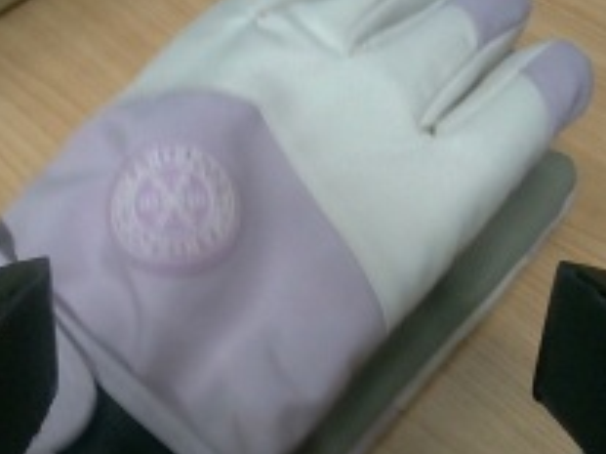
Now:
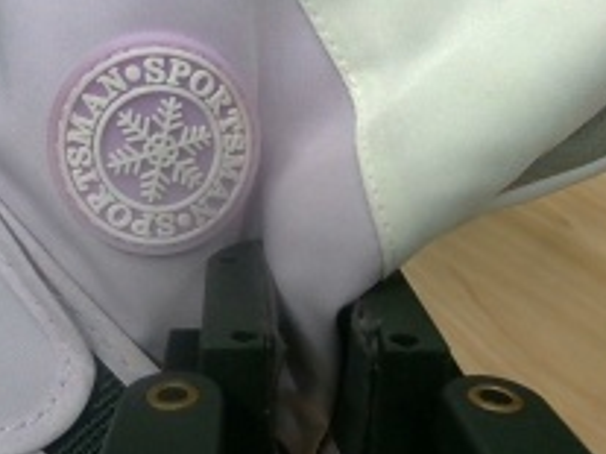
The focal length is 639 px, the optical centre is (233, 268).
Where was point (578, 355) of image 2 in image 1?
hidden
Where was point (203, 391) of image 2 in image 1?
on the gripper
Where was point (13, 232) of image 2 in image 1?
out of view
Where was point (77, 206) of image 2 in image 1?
moved
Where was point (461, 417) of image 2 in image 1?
on the gripper
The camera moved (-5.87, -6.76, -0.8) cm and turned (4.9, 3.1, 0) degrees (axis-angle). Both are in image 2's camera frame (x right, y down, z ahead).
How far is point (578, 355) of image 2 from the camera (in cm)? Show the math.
Same point in image 1: hidden, so can't triangulate
Estimated depth: about 25.0 cm
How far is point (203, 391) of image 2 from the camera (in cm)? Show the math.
Same point in image 1: it moves with the camera, so can't triangulate
Estimated depth: about 6.7 cm
